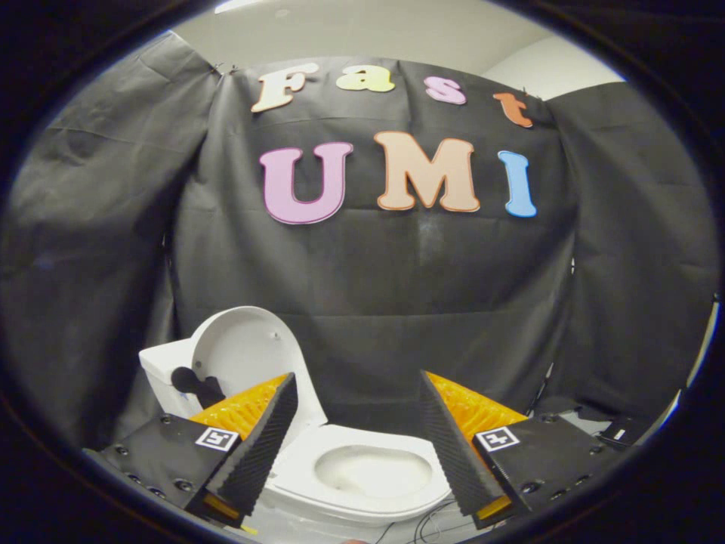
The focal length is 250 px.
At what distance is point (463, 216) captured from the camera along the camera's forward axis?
0.704m

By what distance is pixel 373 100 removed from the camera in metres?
0.648

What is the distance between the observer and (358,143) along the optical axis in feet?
2.182

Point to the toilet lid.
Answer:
[247,349]

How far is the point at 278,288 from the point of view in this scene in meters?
0.707

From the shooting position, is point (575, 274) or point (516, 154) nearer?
point (516, 154)

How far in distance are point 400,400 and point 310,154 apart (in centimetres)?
95.5

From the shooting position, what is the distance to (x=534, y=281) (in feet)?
2.489

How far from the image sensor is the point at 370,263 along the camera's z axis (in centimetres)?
71.5

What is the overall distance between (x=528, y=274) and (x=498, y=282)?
5.66 inches

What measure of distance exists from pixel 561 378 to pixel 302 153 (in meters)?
1.493

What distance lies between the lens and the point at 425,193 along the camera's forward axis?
2.238 ft

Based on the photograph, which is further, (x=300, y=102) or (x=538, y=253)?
(x=538, y=253)

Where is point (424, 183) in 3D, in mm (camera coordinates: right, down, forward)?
(181, -301, 678)

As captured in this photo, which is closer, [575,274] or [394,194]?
[394,194]

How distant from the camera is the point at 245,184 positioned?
688mm

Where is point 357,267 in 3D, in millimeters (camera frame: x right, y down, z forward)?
(-14, -17, 715)

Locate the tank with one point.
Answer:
[165, 371]

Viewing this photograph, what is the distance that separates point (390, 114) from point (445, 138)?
0.202m
